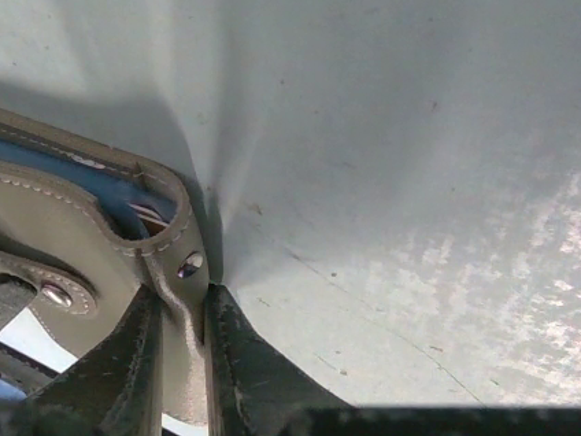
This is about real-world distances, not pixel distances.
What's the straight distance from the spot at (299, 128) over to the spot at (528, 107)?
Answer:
31 mm
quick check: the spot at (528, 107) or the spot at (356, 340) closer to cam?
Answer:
The spot at (528, 107)
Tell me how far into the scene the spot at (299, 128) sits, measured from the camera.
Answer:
90 mm
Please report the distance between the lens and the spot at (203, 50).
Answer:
85 mm
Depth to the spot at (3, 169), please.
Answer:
118 mm
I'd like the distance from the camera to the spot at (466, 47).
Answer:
70 mm
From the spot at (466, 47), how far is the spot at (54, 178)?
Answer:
83 mm
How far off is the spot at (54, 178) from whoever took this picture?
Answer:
116 mm
